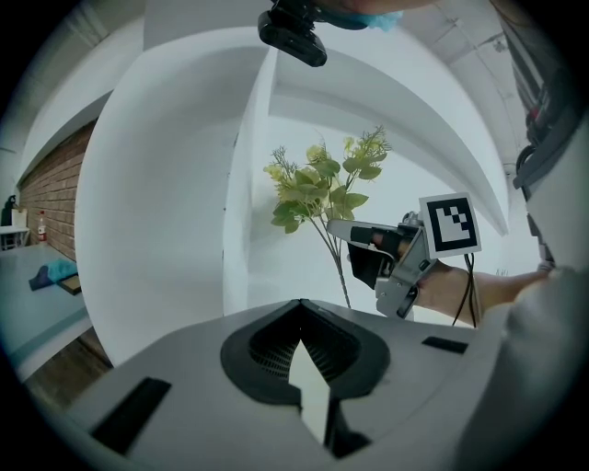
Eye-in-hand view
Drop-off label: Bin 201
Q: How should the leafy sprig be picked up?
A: Grip it gently by the stems so the leaves don't get crushed or pulled off.
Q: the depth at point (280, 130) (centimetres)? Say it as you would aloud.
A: thirty-one centimetres
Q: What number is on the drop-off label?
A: The drop-off label says bin 201.
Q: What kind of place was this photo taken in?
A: An indoor room with white walls
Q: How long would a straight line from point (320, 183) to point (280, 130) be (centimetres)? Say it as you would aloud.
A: twenty-four centimetres
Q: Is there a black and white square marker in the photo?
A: Yes, there is.
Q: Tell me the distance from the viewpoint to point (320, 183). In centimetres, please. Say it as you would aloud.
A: twenty centimetres
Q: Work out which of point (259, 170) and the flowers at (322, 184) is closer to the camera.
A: the flowers at (322, 184)
